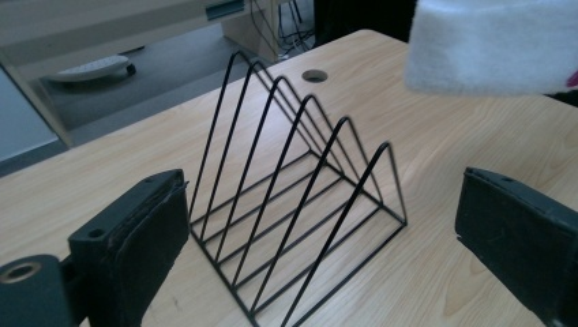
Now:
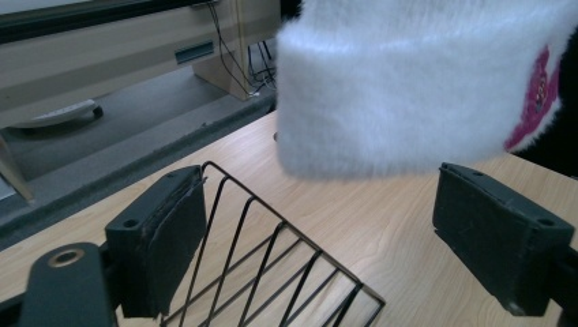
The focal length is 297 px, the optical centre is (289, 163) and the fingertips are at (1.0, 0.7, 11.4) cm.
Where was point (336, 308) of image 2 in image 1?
[355, 226]
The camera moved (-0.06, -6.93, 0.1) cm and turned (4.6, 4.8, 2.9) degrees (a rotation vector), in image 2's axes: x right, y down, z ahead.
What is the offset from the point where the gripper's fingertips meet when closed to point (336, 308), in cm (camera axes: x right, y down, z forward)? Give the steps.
Same point in image 1: (355, 226)
Lens distortion: small
Corrected for the turn = (355, 226) rotated by (-4.6, -4.8, -2.9) degrees = (334, 247)
Parallax in y = 247 - 308 = -61 px
Pixels from centre = 247 - 163 = 84 px
Depth = (focal length × move down - pixels from centre × move ahead) / parallax = (297 × (-6.93) - 84 × 0.1) / (-61) = (-2058.21 - 8.4) / (-61) = -2066.61 / (-61) = 33.9 cm
Right of the camera ≈ 5.4 cm
Down from the camera ≈ 16.7 cm
From the fingertips = (right, down, depth) - fingertips = (5.4, 16.7, 33.9) - (1.0, 0.7, 11.4) = (4.4, 16.0, 22.5) cm
Would the fingertips close on that exact spot? no
